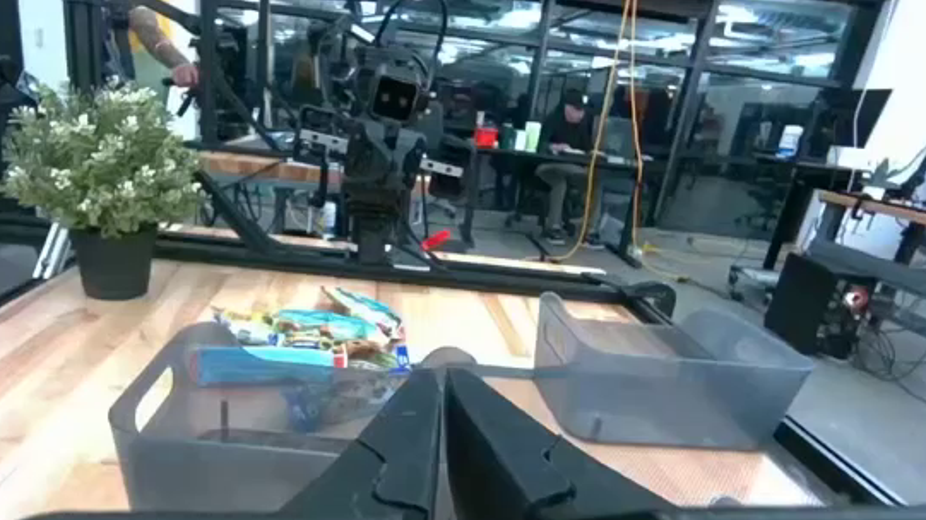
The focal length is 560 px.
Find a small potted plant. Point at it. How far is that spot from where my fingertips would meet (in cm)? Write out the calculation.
Where the fingertips would meet: at (452, 396), depth ~ 10.9 cm
Small potted plant: at (100, 161), depth ~ 49.7 cm
Ahead = object depth - fingertip depth = 49.7 - 10.9 = 38.8 cm
Right of the fingertips ~ -27.8 cm
Down from the fingertips ~ -14.4 cm
Total distance = sqrt(ahead**2 + right**2 + down**2) = sqrt(38.8**2 + (-27.8)**2 + (-14.4)**2) = 49.9 cm
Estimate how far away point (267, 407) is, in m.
0.415
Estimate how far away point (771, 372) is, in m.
0.422
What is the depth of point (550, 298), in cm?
53.3
